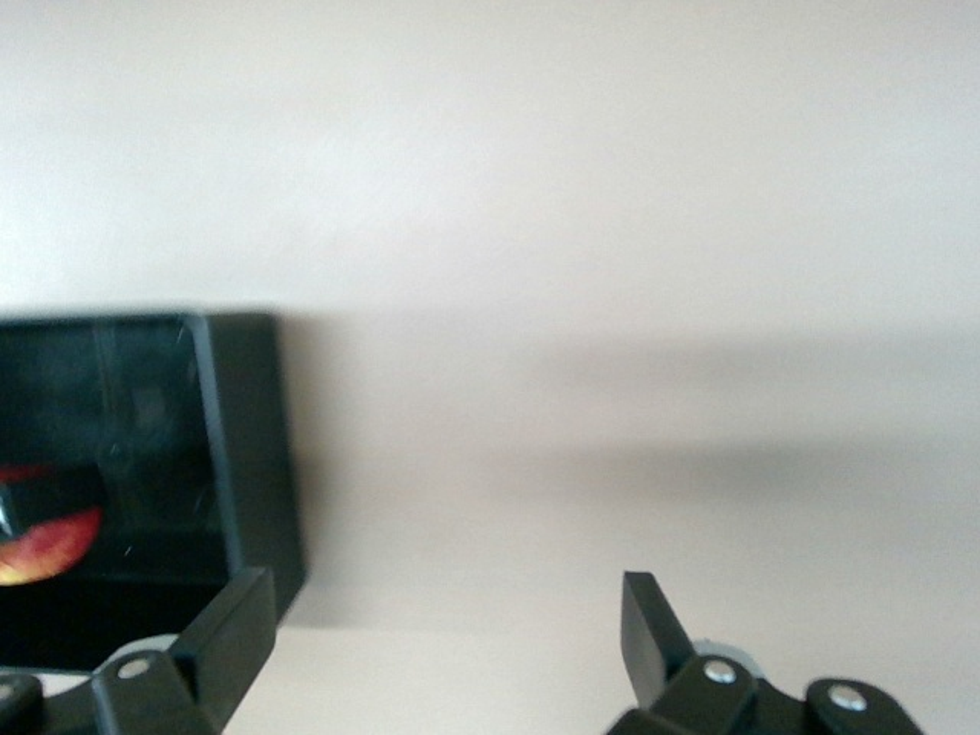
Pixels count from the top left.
Tell me the horizontal and vertical moves to align the end effector with the black glossy box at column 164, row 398. [mm]
232mm left, 6mm up.

How far across, left or right, is the apple from the jaws? [mm]
300mm left.

Say the depth of the apple. [mm]
419mm.

